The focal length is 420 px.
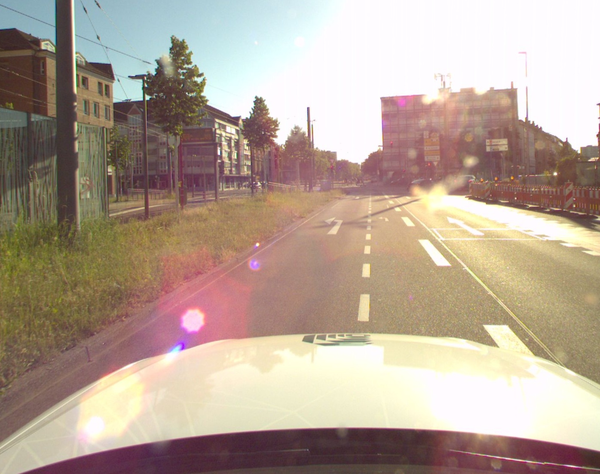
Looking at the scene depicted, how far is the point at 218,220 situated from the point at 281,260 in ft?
18.0

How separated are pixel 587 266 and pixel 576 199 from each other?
10.6m

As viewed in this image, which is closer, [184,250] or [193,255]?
[193,255]

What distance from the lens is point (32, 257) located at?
23.3 feet

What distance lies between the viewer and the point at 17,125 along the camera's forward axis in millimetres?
8414

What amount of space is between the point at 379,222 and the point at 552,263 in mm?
7414

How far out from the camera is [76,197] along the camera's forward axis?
8541 millimetres

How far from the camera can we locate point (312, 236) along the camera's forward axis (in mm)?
11259

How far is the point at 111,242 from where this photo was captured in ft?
28.9

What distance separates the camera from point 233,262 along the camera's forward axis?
298 inches

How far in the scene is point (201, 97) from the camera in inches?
471

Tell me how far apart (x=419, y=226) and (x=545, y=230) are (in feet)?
11.5

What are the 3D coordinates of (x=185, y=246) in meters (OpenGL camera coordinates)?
(-2.14, -0.14, -8.24)

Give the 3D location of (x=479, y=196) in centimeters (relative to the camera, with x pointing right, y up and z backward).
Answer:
(1301, 284, -2902)

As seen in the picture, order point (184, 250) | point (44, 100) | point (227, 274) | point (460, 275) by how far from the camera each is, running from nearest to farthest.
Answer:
1. point (460, 275)
2. point (227, 274)
3. point (184, 250)
4. point (44, 100)

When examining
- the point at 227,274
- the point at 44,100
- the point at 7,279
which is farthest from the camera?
the point at 44,100

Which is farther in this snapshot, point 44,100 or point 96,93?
point 96,93

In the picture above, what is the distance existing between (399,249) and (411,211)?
1036 cm

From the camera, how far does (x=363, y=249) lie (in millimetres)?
8954

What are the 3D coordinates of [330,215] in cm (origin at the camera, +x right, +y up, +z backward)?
(132, 90, -1723)

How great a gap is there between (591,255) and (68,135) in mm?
10344

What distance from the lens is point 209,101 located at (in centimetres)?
1202

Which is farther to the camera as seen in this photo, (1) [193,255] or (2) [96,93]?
(2) [96,93]
